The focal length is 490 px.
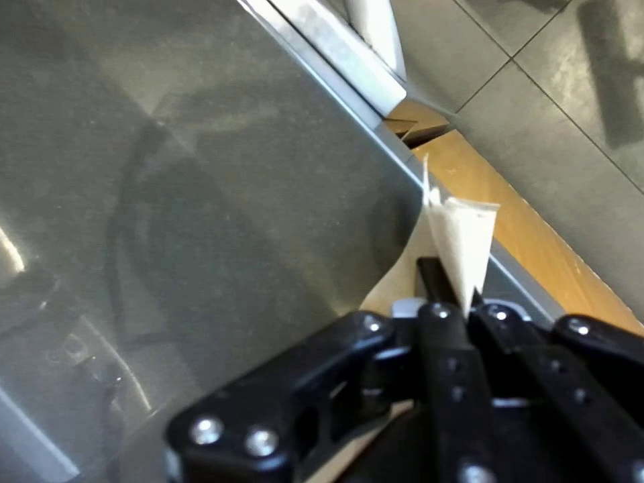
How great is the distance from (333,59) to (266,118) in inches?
2.07

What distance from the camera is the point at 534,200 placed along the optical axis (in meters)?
1.01

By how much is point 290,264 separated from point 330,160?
48mm

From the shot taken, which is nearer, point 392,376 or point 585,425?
point 585,425

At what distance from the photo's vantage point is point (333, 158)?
193 mm

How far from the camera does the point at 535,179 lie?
99.4 cm

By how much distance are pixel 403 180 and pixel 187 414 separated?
0.405ft

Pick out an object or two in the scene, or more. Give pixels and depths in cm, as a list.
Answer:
- paper (467, 237): 14.3 cm

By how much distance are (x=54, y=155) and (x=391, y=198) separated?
0.16m

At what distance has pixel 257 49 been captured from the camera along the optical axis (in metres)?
0.19

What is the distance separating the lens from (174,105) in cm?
20.9

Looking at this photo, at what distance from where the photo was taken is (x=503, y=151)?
997 millimetres

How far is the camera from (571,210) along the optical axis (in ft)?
3.25

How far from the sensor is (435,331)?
116 millimetres

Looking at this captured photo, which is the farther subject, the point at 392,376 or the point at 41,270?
the point at 41,270

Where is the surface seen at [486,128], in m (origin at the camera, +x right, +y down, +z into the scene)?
(0.340, -0.233, 0.994)

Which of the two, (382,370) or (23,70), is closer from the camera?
(382,370)

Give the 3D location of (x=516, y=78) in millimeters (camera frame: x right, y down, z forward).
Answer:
(387, -323, 954)
